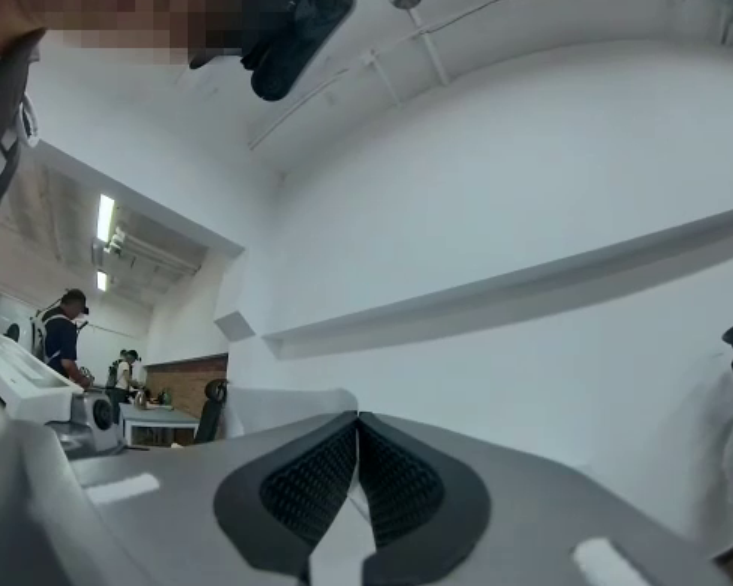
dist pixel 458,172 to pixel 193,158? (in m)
1.9 m
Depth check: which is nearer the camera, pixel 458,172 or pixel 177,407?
pixel 458,172
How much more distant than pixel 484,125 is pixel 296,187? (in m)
0.8 m
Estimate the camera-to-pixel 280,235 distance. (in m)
1.7 m
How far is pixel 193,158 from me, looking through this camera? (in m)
1.4 m
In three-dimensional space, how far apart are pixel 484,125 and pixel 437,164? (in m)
0.4 m
